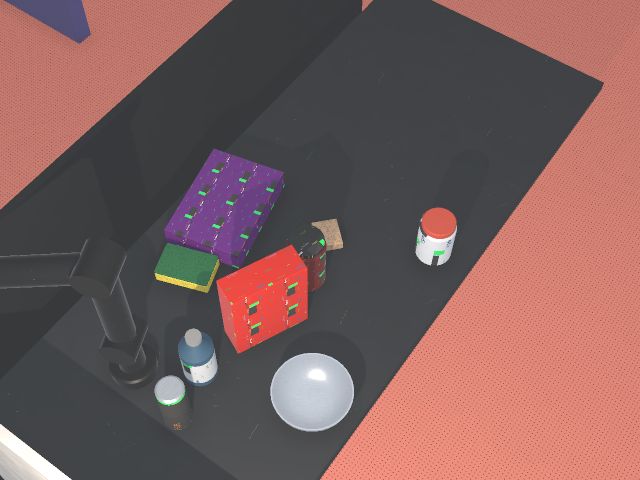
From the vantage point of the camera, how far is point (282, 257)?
1.658 metres

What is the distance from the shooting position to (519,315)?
252.5 centimetres

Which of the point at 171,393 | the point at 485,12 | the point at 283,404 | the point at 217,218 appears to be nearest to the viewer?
the point at 171,393

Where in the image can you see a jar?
(436, 236)

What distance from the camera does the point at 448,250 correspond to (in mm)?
1845

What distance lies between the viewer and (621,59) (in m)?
3.068

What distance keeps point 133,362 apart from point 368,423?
35.23 inches

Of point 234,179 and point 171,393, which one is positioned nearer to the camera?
point 171,393

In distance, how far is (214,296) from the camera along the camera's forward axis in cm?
183.9

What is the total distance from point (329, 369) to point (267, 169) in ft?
1.579

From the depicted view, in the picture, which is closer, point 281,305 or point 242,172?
point 281,305

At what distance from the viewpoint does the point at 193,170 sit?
2167 millimetres

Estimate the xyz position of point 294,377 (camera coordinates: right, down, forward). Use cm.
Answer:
(-4.9, 26.3, 172.5)

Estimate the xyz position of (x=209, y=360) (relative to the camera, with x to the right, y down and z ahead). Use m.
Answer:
(-0.204, 0.223, 1.663)

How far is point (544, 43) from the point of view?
10.187ft

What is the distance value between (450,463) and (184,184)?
0.970m

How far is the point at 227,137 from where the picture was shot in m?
2.229

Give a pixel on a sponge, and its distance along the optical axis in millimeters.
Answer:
(187, 267), 1838 millimeters

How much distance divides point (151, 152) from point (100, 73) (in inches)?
45.81
